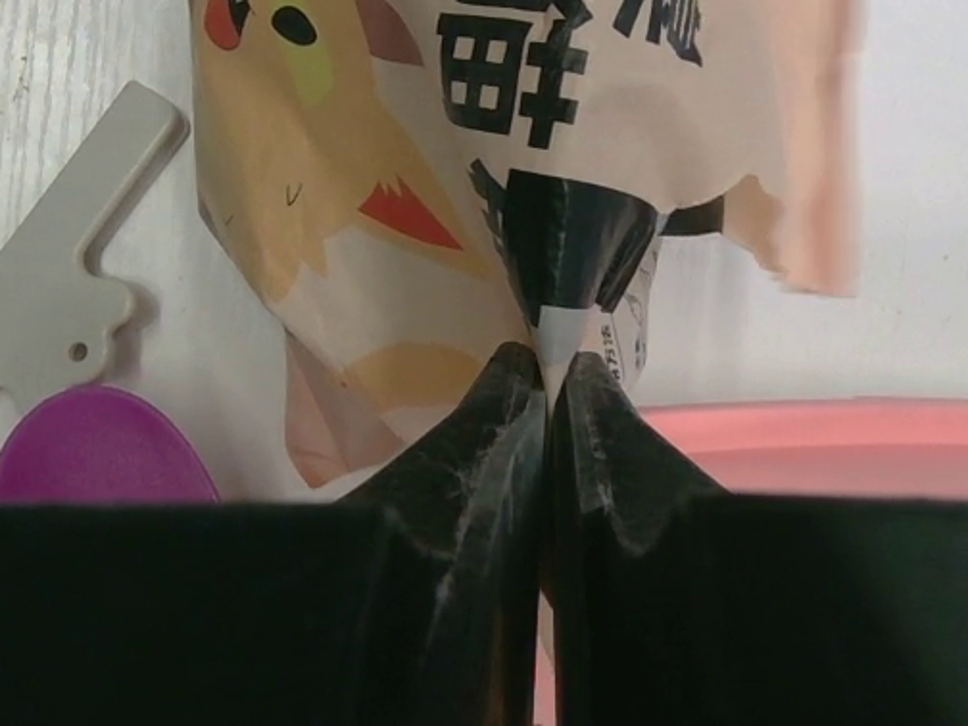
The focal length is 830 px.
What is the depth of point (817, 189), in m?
0.341
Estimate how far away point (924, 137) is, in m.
0.359
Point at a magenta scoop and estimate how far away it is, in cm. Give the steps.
Position in the image: (96, 450)
Edge pixels: (4, 444), (189, 444)
Size in the image = 189 - 4 = 185 px
Actual size ≈ 4.5 cm
Depth = focal length · actual size / size in the image = 830 · 4.5 / 185 = 20.2 cm
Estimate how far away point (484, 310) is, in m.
0.157
